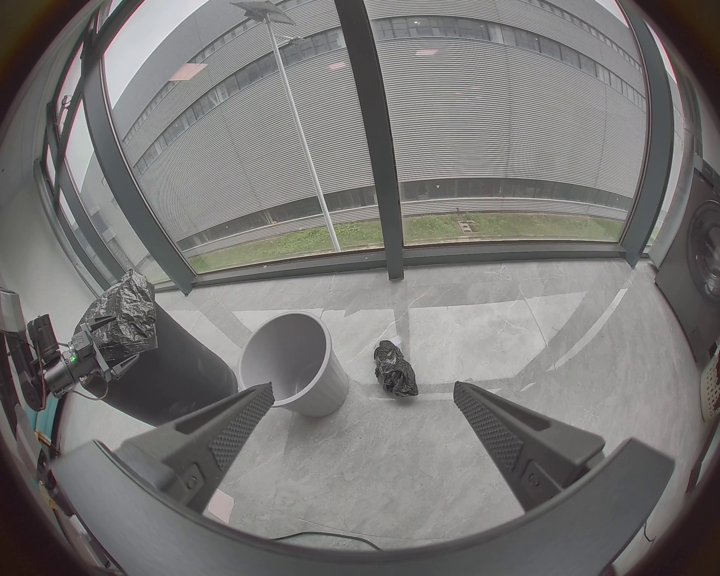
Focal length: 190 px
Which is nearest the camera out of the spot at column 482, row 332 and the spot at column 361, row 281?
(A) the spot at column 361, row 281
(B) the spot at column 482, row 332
(B)
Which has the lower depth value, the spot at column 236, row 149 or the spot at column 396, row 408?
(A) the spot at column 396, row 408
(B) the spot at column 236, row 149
(A)
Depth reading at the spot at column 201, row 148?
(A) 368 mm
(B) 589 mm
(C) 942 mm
(B)
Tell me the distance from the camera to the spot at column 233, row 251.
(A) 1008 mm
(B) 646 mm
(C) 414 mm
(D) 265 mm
(A)
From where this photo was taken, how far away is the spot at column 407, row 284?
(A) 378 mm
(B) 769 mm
(B)
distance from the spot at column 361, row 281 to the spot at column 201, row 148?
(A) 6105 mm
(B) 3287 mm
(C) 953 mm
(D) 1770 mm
(C)
